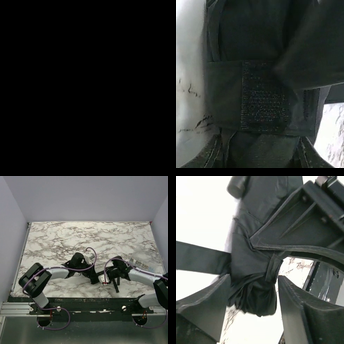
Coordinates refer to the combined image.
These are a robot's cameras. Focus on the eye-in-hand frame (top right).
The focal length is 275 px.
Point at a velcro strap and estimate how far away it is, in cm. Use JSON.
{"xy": [264, 101], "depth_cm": 11.1}
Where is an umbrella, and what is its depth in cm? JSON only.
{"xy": [257, 14], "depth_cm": 10.7}
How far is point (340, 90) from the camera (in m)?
0.199
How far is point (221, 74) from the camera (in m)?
0.116
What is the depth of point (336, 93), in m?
0.197
